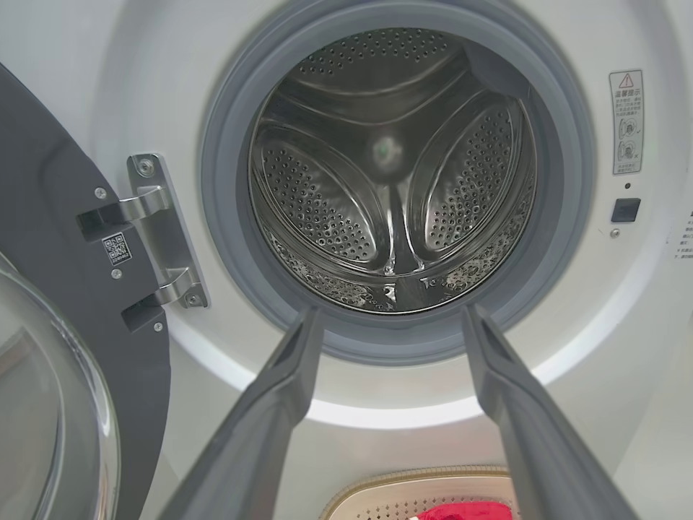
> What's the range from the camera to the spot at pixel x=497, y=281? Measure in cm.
Roughly 33.1 cm.
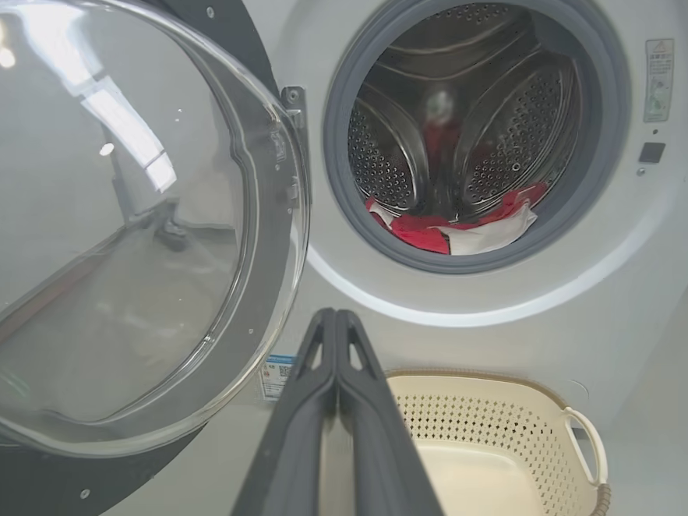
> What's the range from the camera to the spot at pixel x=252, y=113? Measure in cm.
Roughly 28.8 cm.
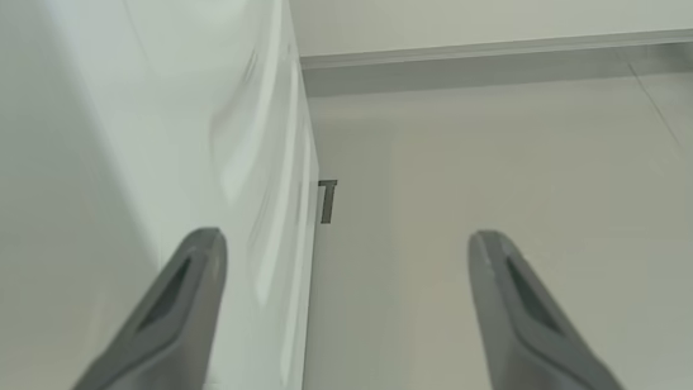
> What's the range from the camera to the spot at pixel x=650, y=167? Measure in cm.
Roughly 76.5 cm.
